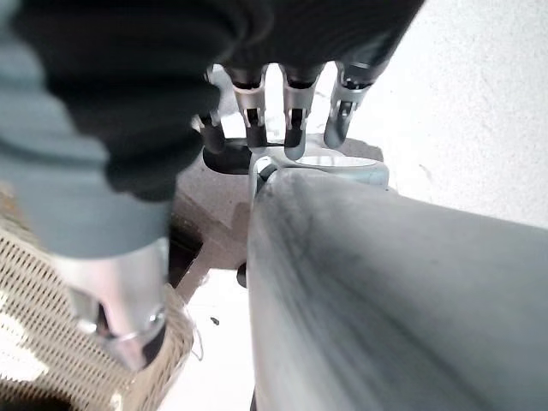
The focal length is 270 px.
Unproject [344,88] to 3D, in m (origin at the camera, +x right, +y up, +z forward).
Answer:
(0.039, 0.060, 0.128)

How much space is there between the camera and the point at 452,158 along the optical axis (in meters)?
0.542

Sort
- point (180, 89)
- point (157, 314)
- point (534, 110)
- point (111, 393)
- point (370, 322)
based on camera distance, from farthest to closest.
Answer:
1. point (534, 110)
2. point (111, 393)
3. point (157, 314)
4. point (370, 322)
5. point (180, 89)

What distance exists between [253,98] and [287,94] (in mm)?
19

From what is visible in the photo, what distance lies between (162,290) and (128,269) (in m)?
0.024

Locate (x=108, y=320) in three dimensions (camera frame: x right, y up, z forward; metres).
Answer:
(-0.054, -0.036, 0.097)

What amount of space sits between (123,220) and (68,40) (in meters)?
0.041

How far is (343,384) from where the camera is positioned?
0.072 meters

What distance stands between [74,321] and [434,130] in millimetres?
651

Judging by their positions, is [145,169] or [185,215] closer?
[145,169]

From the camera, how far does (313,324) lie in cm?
9.0

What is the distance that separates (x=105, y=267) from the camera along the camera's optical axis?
3.22 inches

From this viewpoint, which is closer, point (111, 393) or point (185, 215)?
point (111, 393)

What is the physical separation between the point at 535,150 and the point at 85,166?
76.5 cm

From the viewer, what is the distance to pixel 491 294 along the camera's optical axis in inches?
3.10

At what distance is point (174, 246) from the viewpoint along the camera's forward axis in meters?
0.589

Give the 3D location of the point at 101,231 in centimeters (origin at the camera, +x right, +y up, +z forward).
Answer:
(-4.1, -0.4, 7.1)

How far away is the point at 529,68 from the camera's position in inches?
19.13

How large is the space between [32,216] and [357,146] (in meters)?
0.546

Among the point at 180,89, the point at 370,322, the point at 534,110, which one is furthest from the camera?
the point at 534,110

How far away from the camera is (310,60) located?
0.261ft

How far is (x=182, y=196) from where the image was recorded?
1.891 feet

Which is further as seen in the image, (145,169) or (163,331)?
(163,331)
